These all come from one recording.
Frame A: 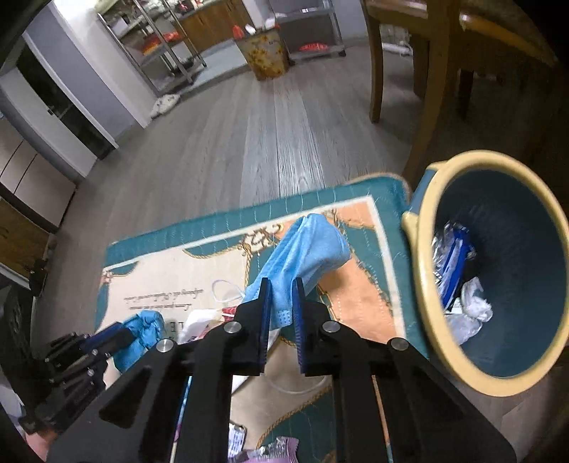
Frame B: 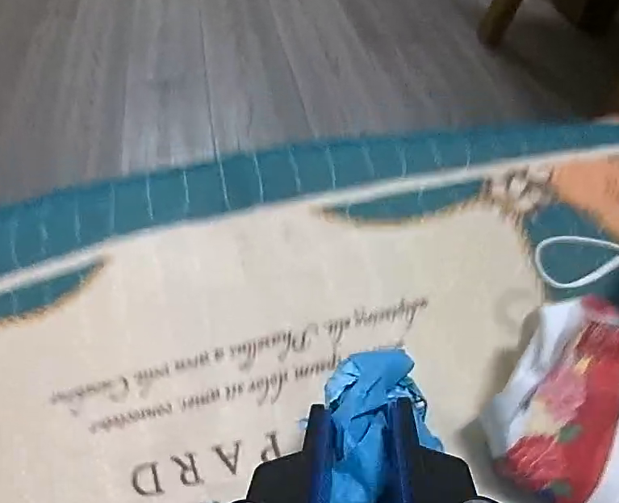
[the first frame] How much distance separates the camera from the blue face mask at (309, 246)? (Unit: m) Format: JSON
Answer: {"result_m": 0.132}
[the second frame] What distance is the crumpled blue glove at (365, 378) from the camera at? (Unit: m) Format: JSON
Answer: {"result_m": 0.137}
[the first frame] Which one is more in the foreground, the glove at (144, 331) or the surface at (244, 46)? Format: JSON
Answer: {"result": "glove at (144, 331)"}
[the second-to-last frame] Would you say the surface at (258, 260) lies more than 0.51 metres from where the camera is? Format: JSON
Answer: {"result": false}
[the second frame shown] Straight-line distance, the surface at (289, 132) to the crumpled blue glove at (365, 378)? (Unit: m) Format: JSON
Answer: {"result_m": 0.504}
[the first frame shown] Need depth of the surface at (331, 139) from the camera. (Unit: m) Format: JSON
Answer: {"result_m": 0.614}
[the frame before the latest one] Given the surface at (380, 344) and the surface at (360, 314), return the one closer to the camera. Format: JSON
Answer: {"result": "surface at (380, 344)"}
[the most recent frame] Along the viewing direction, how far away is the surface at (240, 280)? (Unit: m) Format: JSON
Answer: {"result_m": 0.221}
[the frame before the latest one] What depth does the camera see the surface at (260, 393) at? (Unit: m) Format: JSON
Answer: {"result_m": 0.170}
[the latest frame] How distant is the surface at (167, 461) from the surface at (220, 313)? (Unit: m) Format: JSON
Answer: {"result_m": 0.067}
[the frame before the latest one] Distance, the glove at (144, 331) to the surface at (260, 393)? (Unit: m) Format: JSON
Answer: {"result_m": 0.136}
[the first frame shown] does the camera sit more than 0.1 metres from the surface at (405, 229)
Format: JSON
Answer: {"result": true}
